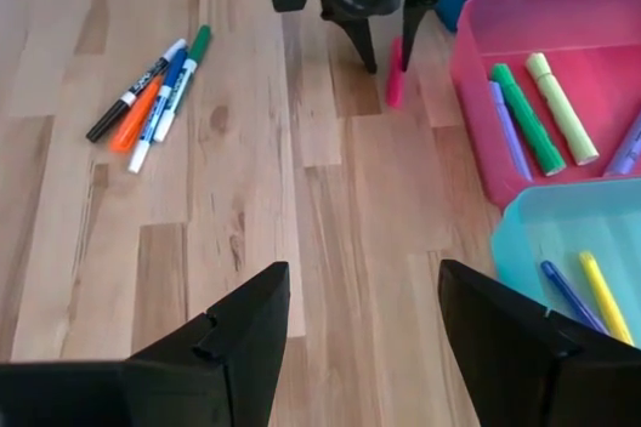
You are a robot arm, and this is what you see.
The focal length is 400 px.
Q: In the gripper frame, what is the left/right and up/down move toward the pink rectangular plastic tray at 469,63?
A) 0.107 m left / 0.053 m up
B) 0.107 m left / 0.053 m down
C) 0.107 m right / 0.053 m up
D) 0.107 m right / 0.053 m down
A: C
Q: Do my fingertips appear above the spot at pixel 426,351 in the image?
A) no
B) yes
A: B
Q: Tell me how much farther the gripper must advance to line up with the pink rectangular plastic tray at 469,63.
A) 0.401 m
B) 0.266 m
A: B
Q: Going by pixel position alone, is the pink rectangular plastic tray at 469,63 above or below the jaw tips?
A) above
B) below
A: A
